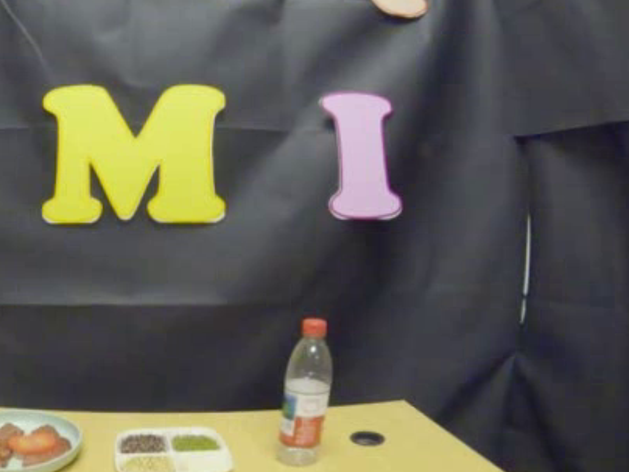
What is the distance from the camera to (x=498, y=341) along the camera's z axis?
1085mm

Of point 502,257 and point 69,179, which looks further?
point 502,257

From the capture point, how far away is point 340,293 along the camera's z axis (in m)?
1.03

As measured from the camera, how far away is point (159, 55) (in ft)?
3.02

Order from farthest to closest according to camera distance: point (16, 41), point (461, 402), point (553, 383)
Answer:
1. point (461, 402)
2. point (553, 383)
3. point (16, 41)

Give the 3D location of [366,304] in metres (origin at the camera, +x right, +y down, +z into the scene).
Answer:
(0.113, 0.162, 1.051)

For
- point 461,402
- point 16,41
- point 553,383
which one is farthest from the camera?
point 461,402

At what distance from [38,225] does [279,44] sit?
2.156 ft

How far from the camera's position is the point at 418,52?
1.07 m

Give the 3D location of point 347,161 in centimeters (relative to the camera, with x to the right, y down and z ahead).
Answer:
(7.4, -17.5, 102.6)

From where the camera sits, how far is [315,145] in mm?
1012

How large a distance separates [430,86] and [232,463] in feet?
3.11

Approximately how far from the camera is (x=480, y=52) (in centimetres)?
111.4

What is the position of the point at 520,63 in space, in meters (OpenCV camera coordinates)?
(0.529, -0.478, 1.075)

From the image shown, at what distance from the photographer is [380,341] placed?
1.06 meters

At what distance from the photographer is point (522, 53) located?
1.06m

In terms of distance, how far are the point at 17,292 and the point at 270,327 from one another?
49.9 centimetres

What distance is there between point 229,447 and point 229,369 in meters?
0.28

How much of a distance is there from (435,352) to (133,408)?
66.1 centimetres

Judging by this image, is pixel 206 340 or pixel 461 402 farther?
pixel 461 402

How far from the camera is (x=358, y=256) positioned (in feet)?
3.42

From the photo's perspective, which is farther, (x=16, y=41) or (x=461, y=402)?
(x=461, y=402)

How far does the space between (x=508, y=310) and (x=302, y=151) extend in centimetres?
61.2
